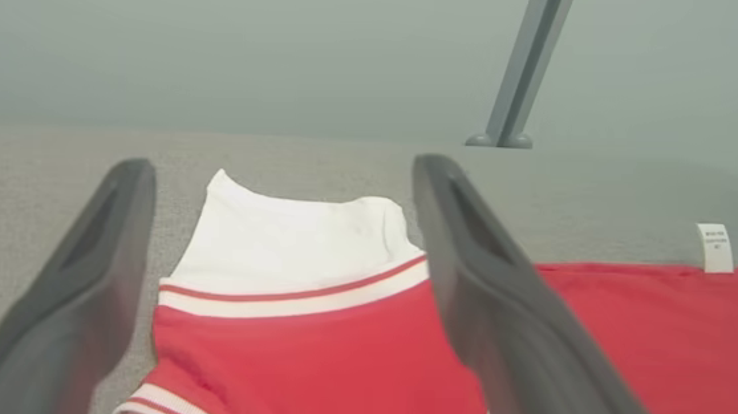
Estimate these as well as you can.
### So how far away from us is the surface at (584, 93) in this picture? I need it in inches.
38.4 inches, roughly.

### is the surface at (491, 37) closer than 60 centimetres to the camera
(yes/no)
no

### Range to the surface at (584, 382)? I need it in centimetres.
Around 7.0 centimetres.

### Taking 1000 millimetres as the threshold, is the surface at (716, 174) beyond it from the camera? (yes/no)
no

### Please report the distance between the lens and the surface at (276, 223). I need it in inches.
About 15.1 inches.

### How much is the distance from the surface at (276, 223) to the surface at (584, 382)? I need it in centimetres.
approx 32.2 centimetres

